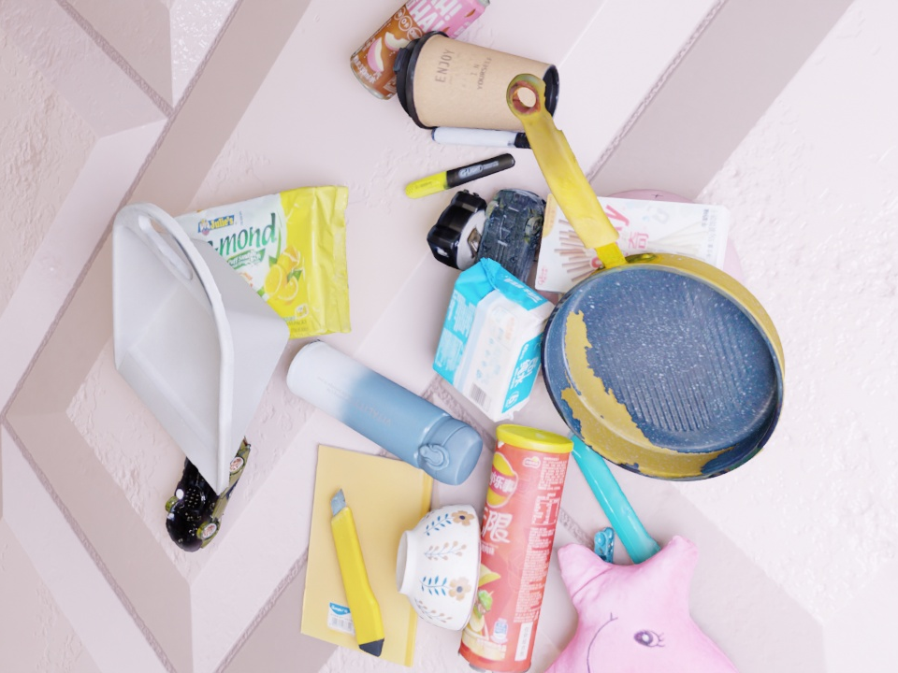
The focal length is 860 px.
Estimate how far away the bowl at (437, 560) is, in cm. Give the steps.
Edges: (454, 504), (446, 629)
Actual size across the view ≈ 11.6 cm
Size in the image = √((454 - 446)² + (629 - 504)²) = 125 px
Depth = focal length × actual size / size in the image = 860 × 11.6 / 125 = 79.8 cm
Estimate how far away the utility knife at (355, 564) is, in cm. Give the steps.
Edges: (334, 494), (376, 655)
Actual size across the view ≈ 17.2 cm
Size in the image = √((376 - 334)² + (655 - 494)²) = 166 px
Depth = focal length × actual size / size in the image = 860 × 17.2 / 166 = 89.1 cm
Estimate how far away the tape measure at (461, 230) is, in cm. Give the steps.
Edges: (470, 191), (445, 265)
Actual size across the view ≈ 7.4 cm
Size in the image = √((470 - 445)² + (265 - 191)²) = 78 px
Depth = focal length × actual size / size in the image = 860 × 7.4 / 78 = 81.6 cm
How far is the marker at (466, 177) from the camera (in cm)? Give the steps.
Edges: (405, 193), (514, 158)
Actual size across the view ≈ 11.4 cm
Size in the image = √((514 - 405)² + (193 - 158)²) = 114 px
Depth = focal length × actual size / size in the image = 860 × 11.4 / 114 = 86.0 cm
